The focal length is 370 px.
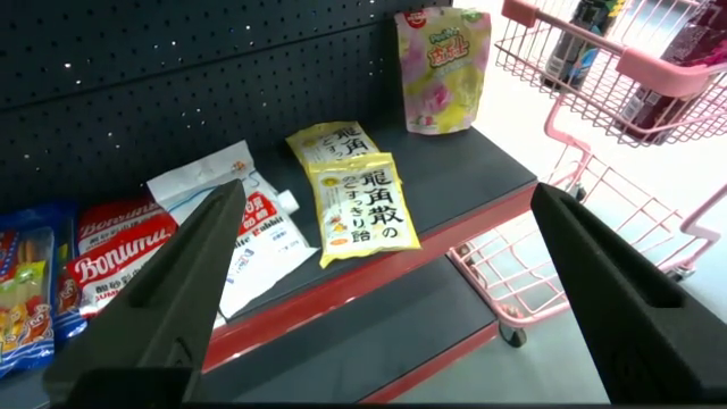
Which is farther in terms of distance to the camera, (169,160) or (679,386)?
(169,160)

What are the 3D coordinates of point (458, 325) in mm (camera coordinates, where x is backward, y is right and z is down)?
(-841, 216, 257)

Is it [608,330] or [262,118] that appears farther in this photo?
[262,118]

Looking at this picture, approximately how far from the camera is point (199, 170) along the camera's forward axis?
0.508 metres

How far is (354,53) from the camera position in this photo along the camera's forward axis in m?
0.605

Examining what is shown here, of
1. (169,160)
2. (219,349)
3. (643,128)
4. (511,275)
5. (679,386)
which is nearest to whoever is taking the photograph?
(679,386)

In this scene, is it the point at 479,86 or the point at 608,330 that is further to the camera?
the point at 479,86

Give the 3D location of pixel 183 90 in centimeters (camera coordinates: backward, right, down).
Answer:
(-51.0, -24.9, -16.9)

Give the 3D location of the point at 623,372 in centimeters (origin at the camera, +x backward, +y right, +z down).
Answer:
(-8.2, 5.8, 3.6)

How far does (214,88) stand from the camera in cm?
52.8

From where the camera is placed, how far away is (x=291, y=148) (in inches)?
24.54

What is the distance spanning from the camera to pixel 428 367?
805 mm

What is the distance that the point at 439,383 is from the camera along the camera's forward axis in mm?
859

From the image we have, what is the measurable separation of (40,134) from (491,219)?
61.8 centimetres

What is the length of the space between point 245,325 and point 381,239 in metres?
0.192

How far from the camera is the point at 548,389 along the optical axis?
2.849 feet

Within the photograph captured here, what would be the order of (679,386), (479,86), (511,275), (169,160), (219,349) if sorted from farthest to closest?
(511,275), (479,86), (169,160), (219,349), (679,386)

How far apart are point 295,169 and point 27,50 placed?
1.119 feet

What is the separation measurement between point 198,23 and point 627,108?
0.572 meters

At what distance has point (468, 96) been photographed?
0.641 metres

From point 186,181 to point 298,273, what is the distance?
0.652 feet

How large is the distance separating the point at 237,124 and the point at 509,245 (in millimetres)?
855

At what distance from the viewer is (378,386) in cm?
75.4
